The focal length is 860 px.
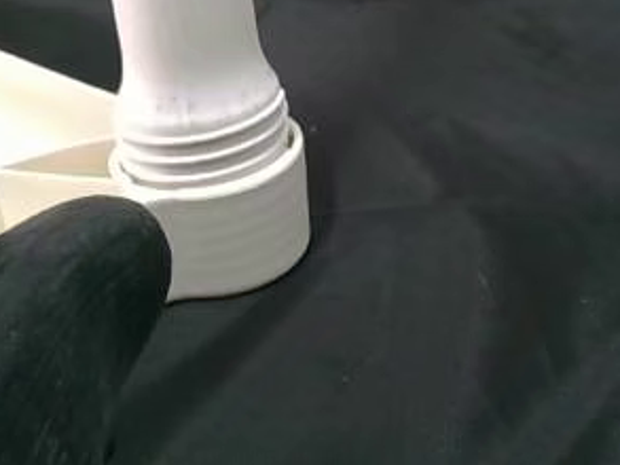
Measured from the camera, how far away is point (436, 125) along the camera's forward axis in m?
0.315

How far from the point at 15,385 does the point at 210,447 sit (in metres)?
0.134

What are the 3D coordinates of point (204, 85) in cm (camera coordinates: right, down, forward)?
(-2.8, -3.9, 22.5)

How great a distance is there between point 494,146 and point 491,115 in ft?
0.087

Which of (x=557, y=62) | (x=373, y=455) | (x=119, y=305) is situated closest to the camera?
(x=119, y=305)

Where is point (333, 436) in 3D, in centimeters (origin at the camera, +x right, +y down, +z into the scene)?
(0.5, 4.5, 19.6)

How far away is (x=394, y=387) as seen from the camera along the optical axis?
20.7cm

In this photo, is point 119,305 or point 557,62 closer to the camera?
point 119,305

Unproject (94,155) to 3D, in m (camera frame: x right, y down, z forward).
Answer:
(-0.064, -0.023, 0.254)

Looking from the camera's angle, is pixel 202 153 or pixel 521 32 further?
pixel 521 32

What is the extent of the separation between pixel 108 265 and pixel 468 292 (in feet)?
0.521

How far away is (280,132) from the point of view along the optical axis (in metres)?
0.242

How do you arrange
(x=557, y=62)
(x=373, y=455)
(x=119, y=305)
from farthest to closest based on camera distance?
(x=557, y=62)
(x=373, y=455)
(x=119, y=305)

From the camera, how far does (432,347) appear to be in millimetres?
216

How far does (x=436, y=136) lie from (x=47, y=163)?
5.34 inches

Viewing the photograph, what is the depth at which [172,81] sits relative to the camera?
0.223m

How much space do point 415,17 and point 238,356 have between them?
244 mm

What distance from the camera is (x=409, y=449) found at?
191 mm

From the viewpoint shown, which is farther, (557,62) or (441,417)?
(557,62)

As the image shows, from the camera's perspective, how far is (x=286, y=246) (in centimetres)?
24.6

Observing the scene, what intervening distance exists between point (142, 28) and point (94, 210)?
0.454 feet

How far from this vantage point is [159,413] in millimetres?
207

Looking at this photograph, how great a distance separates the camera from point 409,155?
297 millimetres
